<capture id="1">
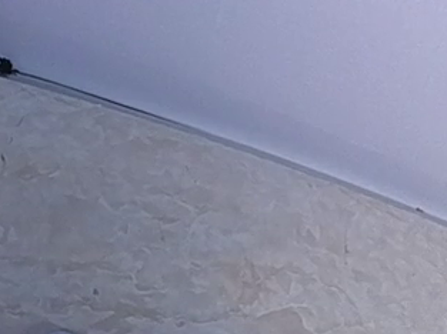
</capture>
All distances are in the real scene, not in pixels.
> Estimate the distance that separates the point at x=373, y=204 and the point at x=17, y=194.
about 33.9 centimetres
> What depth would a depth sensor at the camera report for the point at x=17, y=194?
about 35.0 centimetres
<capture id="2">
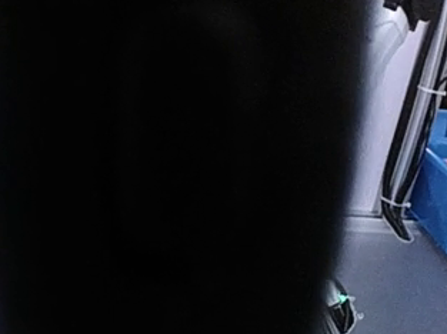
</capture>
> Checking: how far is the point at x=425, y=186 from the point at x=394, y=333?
about 27.3 centimetres
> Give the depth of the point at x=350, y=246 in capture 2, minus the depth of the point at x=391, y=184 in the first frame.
12.5 centimetres
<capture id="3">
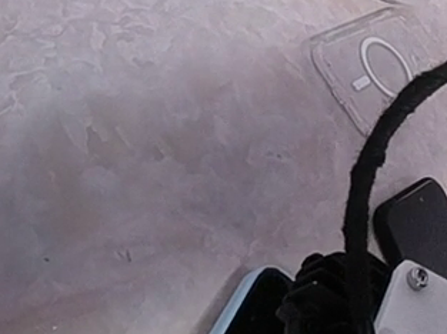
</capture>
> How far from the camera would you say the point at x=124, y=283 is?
about 21.4 centimetres
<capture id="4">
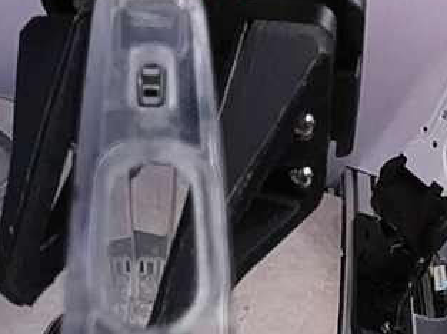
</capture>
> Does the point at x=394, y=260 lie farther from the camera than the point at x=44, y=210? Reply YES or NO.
YES
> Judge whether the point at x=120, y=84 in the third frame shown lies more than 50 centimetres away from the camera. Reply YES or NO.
NO
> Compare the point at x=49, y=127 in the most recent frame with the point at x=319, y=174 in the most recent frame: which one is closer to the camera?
the point at x=49, y=127 in the most recent frame
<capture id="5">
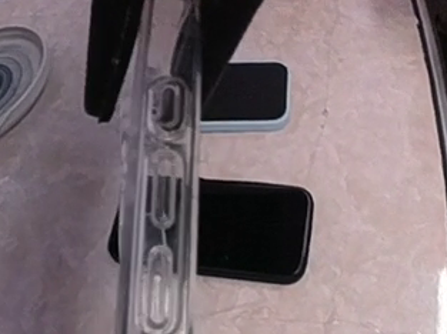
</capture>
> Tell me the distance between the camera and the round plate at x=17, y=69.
about 53.3 centimetres
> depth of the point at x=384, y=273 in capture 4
about 53.6 centimetres
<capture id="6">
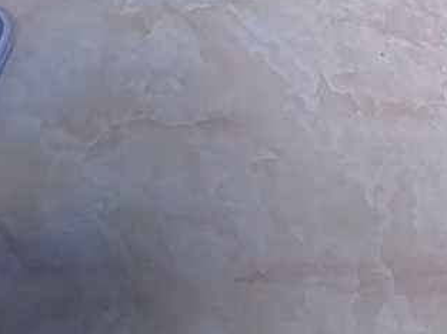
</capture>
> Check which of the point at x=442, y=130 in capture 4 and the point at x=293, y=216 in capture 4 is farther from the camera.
the point at x=442, y=130 in capture 4
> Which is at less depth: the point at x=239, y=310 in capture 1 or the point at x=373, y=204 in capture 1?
the point at x=239, y=310 in capture 1
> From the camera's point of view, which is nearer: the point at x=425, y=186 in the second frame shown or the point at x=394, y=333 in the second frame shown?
the point at x=394, y=333 in the second frame shown
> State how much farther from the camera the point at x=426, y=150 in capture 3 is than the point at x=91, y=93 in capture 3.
about 12.0 centimetres
